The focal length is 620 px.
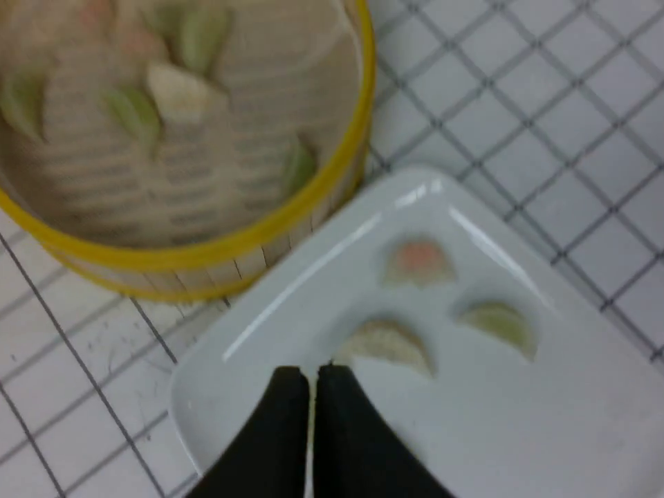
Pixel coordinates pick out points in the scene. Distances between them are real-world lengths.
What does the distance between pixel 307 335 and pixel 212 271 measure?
0.075 metres

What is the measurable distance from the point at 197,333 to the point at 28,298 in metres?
0.109

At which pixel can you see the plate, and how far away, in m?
(581,429), 0.379 m

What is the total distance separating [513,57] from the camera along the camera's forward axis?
0.471 metres

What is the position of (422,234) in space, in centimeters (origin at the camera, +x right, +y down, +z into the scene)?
(5.9, -1.0, 41.3)

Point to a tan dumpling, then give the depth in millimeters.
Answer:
(390, 342), 380 millimeters

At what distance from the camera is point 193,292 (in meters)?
0.376

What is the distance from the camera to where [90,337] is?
381 mm

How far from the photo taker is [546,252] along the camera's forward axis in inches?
16.50

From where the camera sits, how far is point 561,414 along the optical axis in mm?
382

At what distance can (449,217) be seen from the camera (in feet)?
1.379

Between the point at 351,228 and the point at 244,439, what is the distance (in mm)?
316

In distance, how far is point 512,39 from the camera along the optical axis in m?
0.477

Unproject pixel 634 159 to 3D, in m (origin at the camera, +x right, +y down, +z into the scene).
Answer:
(0.209, -0.062, 0.446)

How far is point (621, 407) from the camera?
0.385 metres

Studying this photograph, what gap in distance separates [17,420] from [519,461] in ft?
0.972
